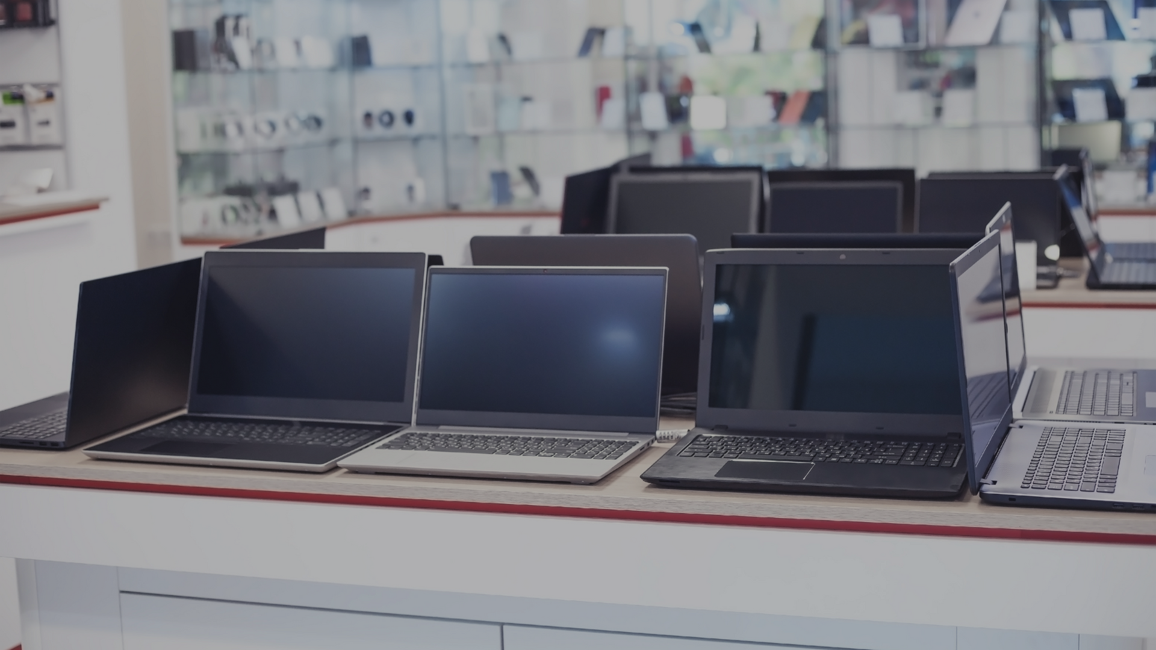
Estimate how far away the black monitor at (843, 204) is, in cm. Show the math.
Edges: (770, 206), (902, 206)
True span ≈ 37.4 cm
Apparent span = 902 - 770 = 132 px
Focal length ≈ 1240 px
Distance from the camera = focal length × true span / apparent span = 1240 × 37.4 / 132 = 351.3 cm
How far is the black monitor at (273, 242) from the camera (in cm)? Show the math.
Edges: (220, 247), (325, 244)
True span ≈ 22.2 cm
Apparent span = √((325 - 220)² + (247 - 244)²) = 105 px
Distance from the camera = focal length × true span / apparent span = 1240 × 22.2 / 105 = 262.2 cm
